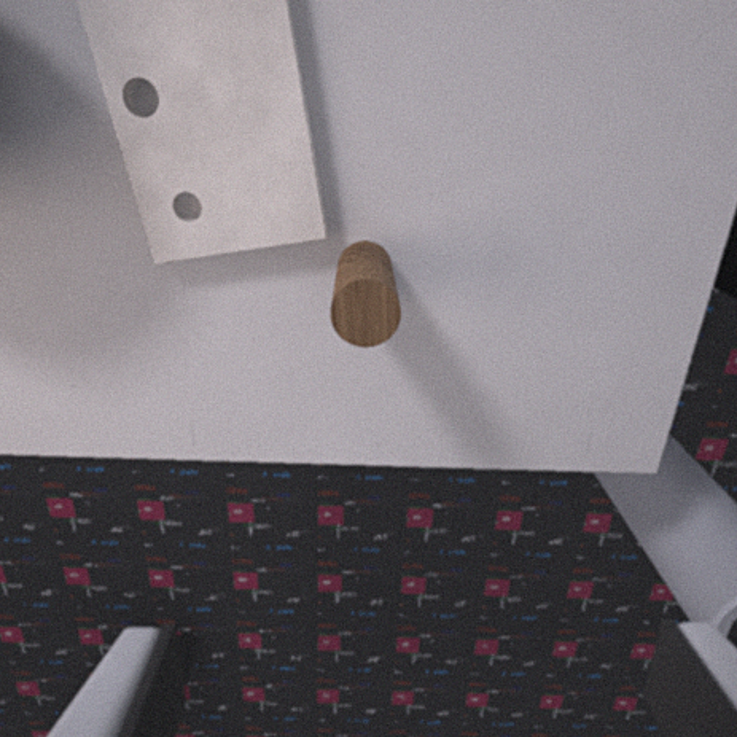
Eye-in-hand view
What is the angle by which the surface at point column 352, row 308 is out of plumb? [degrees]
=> 90 degrees
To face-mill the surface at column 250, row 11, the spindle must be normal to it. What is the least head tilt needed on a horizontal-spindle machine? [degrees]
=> 90 degrees
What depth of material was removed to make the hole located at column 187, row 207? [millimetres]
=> 10 mm
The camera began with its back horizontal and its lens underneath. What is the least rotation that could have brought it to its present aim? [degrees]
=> 24 degrees
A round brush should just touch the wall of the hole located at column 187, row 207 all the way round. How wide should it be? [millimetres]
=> 16 mm
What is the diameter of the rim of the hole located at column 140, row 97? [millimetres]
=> 18 mm
